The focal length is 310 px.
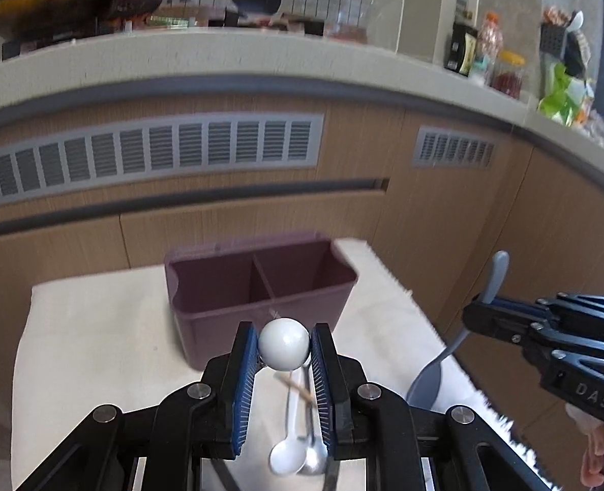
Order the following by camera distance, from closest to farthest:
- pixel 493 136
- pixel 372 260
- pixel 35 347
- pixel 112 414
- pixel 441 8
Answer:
1. pixel 112 414
2. pixel 35 347
3. pixel 372 260
4. pixel 493 136
5. pixel 441 8

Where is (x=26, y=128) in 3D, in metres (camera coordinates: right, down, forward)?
(-0.327, -0.143, 0.246)

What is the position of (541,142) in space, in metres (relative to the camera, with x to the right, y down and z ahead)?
(0.584, -0.246, 0.563)

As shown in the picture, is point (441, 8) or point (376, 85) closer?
point (376, 85)

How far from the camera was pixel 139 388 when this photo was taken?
277mm

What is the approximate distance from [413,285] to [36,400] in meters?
0.816

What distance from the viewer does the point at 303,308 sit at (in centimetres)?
30.4

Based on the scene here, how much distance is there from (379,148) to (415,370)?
34.1 cm

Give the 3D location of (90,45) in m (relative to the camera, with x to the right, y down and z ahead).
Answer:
(-0.216, -0.211, 0.220)

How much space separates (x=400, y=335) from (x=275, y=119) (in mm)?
328

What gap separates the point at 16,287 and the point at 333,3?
1101 millimetres

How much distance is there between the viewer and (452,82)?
0.432 meters

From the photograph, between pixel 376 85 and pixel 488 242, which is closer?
pixel 376 85

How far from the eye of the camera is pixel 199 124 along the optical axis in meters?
0.353

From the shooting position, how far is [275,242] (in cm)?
34.6

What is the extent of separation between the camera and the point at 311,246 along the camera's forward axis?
1.189 ft

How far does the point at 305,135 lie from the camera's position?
42.3 centimetres

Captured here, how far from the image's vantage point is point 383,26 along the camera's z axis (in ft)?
2.897

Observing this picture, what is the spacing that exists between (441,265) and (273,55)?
2.245 ft

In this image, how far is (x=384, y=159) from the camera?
0.504m

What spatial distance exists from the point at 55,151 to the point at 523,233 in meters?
0.954

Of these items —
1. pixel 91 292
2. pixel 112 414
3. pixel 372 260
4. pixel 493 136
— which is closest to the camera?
pixel 112 414

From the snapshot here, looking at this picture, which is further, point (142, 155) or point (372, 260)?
point (372, 260)
